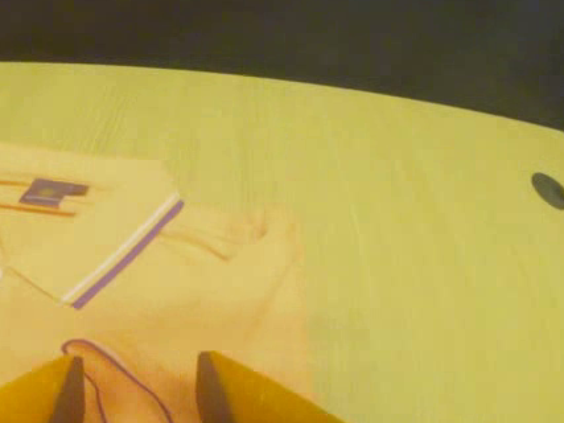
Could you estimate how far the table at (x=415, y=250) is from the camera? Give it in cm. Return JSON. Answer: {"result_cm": 28}
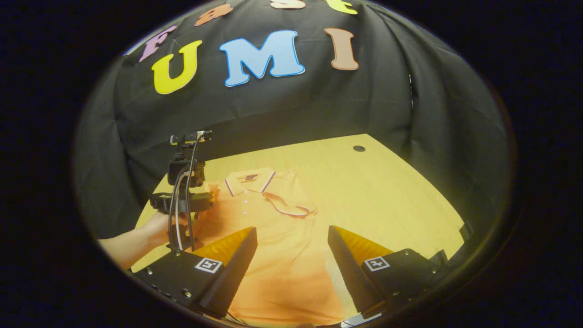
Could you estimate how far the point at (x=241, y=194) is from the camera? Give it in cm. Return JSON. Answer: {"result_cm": 42}
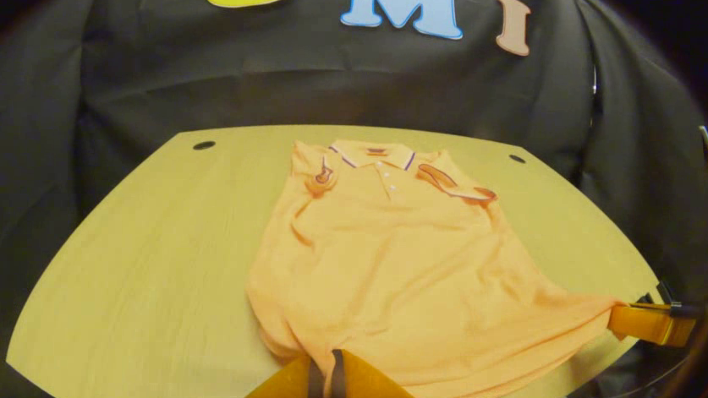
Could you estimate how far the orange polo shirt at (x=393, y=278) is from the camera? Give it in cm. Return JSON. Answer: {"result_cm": 28}
